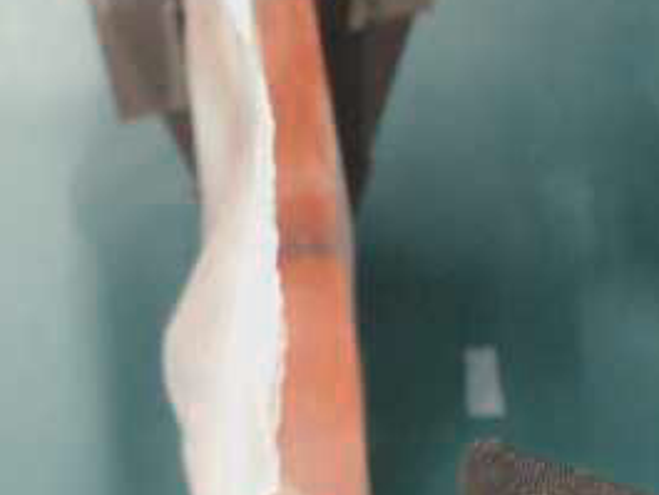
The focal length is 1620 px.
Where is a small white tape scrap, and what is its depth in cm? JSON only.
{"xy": [483, 379], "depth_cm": 42.2}
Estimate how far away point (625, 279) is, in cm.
42.6
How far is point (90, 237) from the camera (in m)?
0.437
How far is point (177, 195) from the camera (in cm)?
43.6
